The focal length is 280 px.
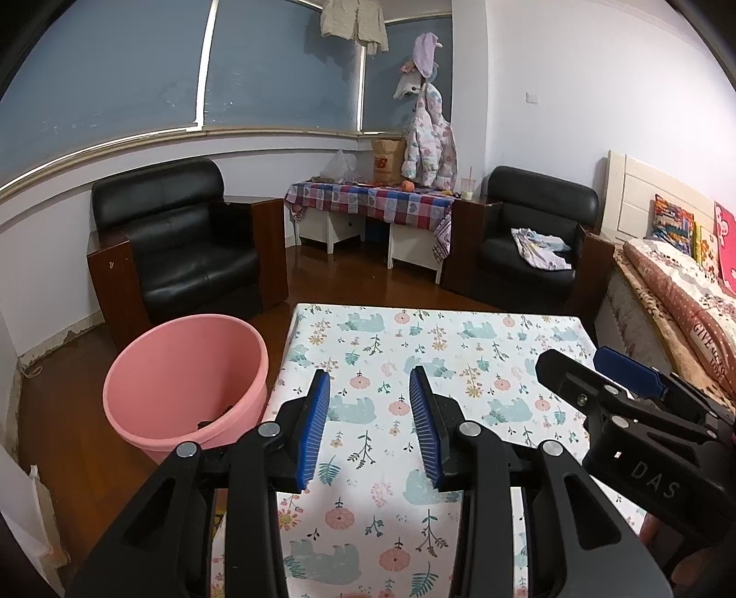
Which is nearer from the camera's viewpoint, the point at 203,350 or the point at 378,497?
the point at 378,497

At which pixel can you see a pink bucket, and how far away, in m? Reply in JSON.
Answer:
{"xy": [183, 381], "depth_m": 0.358}

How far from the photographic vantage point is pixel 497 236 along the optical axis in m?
1.466

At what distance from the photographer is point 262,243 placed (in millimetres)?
1196

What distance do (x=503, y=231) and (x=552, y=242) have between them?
32.2 cm

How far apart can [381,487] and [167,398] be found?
337 mm

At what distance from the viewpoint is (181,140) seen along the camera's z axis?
1.181 m

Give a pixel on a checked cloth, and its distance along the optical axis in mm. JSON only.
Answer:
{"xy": [368, 203], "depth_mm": 1755}

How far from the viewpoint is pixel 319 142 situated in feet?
6.803

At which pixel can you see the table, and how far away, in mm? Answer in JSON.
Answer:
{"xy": [460, 340], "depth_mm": 408}

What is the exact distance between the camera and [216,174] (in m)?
1.364

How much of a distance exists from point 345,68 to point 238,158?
1.391 m

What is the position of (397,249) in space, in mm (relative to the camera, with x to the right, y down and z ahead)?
(185, -356, 1842)

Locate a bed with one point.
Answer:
[680,293]

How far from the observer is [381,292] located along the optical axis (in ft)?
5.344

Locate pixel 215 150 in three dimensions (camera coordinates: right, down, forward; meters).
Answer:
(-0.965, -0.961, 1.407)

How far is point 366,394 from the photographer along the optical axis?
1.029 ft

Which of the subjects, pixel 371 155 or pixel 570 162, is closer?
pixel 570 162

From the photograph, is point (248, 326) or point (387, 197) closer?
point (248, 326)

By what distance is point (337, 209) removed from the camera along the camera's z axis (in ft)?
6.289

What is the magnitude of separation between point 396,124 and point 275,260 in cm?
178.0
